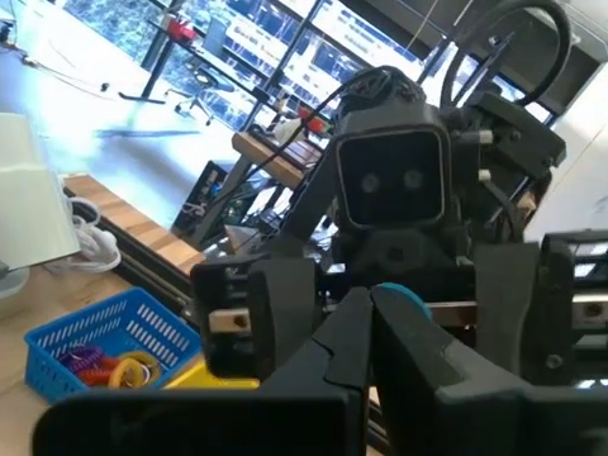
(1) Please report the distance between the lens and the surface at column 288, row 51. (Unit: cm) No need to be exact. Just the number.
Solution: 398
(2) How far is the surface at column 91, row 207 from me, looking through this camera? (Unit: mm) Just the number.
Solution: 576
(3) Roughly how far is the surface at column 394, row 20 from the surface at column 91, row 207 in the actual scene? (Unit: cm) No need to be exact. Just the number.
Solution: 386
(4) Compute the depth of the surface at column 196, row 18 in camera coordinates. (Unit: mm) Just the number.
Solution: 4037
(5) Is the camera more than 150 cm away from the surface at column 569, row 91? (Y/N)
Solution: Y
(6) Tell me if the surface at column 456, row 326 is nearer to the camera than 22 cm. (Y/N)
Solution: Y
